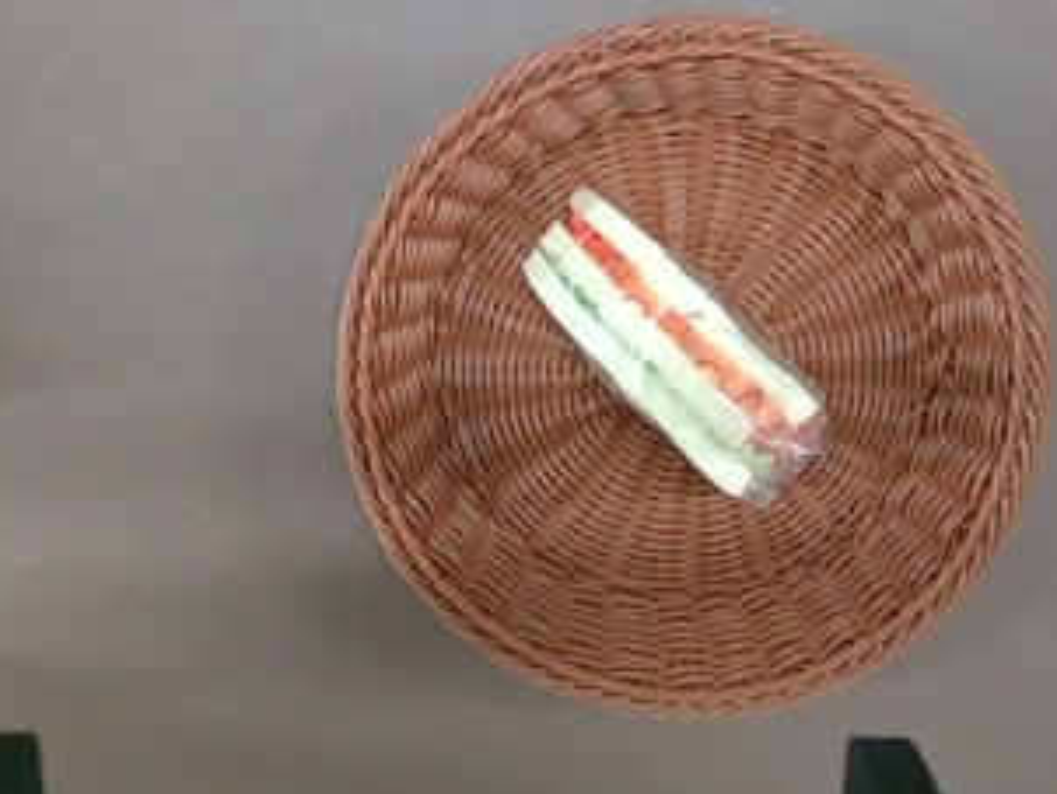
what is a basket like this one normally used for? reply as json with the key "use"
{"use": "holding or serving food and other items"}

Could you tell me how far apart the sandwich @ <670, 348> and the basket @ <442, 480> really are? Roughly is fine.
14 cm.

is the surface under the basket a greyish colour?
yes, it's greyish

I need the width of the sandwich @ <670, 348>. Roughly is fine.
5 cm.

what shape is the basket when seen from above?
round

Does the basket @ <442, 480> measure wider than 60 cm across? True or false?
False.

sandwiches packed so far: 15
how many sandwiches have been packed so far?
15 sandwiches

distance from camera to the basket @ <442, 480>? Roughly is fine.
60 cm.

